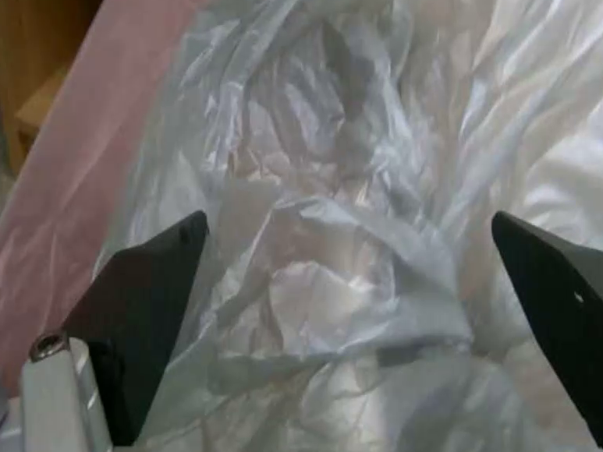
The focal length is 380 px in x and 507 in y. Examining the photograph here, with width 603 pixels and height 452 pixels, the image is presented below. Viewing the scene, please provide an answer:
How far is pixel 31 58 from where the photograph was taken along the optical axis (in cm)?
40.4

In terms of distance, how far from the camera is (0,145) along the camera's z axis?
0.457 metres

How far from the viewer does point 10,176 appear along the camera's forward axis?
1.457 ft

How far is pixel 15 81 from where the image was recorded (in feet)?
1.296

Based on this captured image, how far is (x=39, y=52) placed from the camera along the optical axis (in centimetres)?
41.3

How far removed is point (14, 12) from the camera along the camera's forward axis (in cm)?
36.0
